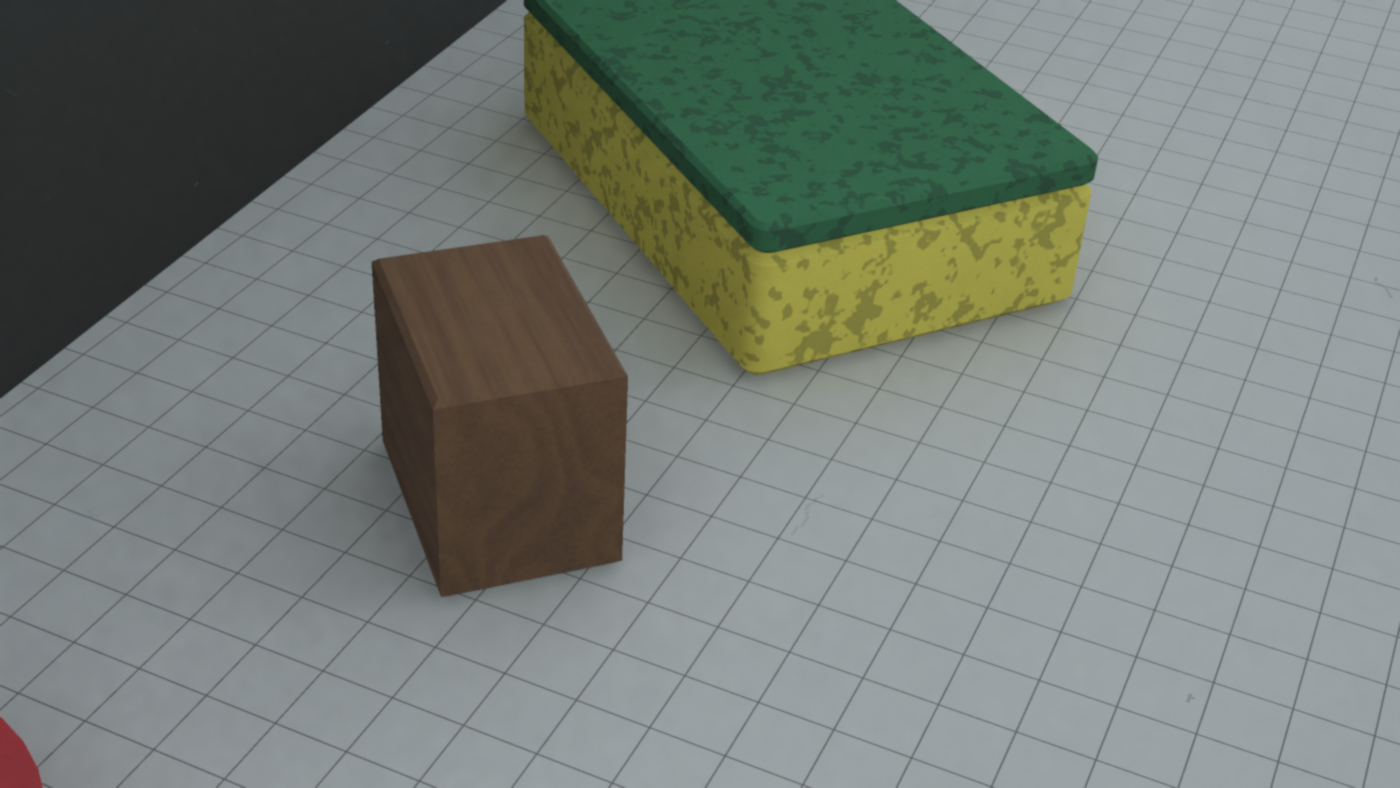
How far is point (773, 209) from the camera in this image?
321 millimetres

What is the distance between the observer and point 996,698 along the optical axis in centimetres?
27.3

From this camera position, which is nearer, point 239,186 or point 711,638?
point 711,638

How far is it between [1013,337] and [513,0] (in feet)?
0.580

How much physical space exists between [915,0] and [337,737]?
0.923 feet

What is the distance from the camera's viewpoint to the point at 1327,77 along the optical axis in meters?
0.450

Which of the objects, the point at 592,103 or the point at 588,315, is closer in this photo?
the point at 588,315

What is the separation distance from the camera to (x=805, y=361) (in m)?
0.338

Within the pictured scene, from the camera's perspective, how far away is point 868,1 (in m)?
0.394

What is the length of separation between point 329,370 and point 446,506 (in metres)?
0.068

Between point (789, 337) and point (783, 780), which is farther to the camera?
point (789, 337)

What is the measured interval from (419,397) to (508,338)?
0.016m

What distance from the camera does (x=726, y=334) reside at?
0.338m

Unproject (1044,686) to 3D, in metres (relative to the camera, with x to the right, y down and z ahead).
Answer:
(0.051, 0.043, 0.276)

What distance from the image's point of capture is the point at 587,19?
38.0 cm

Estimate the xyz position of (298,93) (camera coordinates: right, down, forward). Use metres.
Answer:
(-0.083, -0.062, 0.384)

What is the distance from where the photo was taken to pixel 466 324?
0.915 feet
